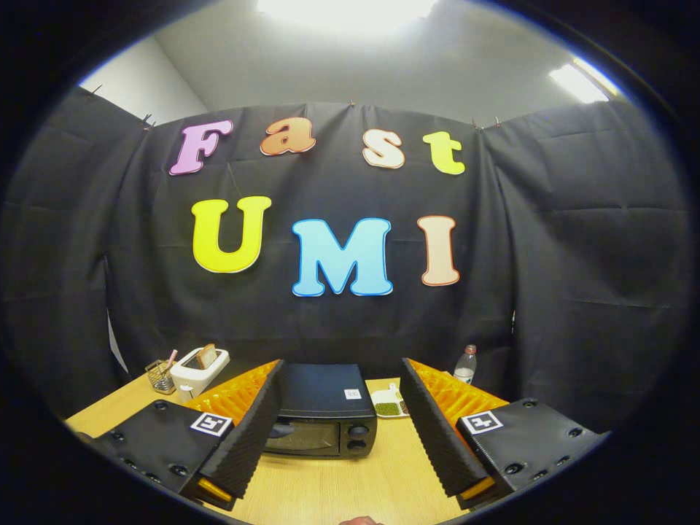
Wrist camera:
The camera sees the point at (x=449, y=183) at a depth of 0.962 metres.
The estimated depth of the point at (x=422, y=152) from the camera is 0.955 metres.
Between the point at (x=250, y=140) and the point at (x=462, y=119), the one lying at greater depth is the point at (x=462, y=119).
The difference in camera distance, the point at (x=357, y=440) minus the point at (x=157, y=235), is -0.423 metres.
